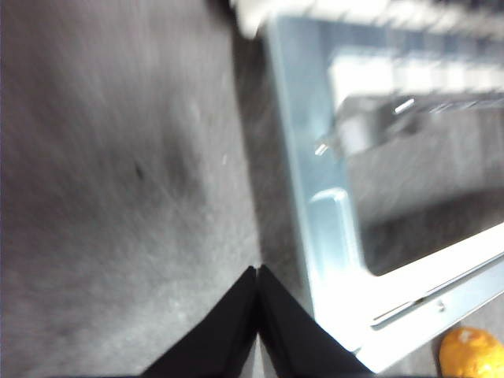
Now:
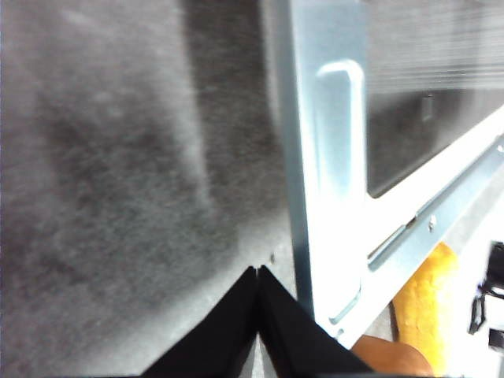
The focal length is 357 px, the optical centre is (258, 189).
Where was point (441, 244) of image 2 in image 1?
[486, 336]
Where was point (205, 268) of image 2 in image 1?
hidden
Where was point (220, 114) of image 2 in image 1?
[271, 217]
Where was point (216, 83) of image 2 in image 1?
[269, 199]
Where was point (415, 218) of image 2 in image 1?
[424, 297]
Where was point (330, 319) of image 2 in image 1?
hidden
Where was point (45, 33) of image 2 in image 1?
[182, 180]
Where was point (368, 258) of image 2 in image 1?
[374, 320]
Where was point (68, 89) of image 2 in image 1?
[189, 206]
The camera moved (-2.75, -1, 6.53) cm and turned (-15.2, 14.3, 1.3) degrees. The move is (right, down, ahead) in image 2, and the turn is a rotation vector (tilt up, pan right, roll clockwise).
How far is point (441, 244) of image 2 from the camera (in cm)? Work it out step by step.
Match in image 1: (486, 336)
Lens distortion: small
With the camera's turn undone = (486, 336) rotated by (15.2, -14.3, -1.3) degrees = (368, 221)
Disparity in x = 368 − 441 = -73 px
Pixels from centre = 368 − 258 = 110 px
Depth = (focal length × move right − pixels from centre × move ahead) ÷ disparity = (357 × (-2.75) − 110 × 6.53) ÷ (-73) = (-981.75 − 718.3) ÷ (-73) = -1700.05 ÷ (-73) = 23.3 cm
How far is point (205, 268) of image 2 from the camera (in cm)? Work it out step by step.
Match in image 1: hidden, so can't triangulate
Depth by eye ≈ 12.2 cm
